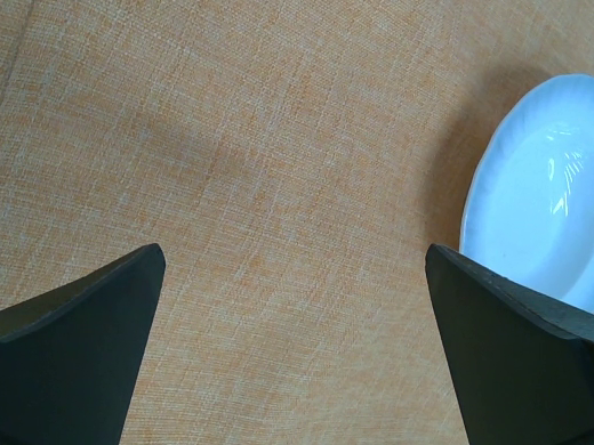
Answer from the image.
- the white plate at pixel (550, 213) left or right of hand: right
- jaw tips to the white plate at pixel (550, 213) forward along the gripper's axis (millimeters): 80
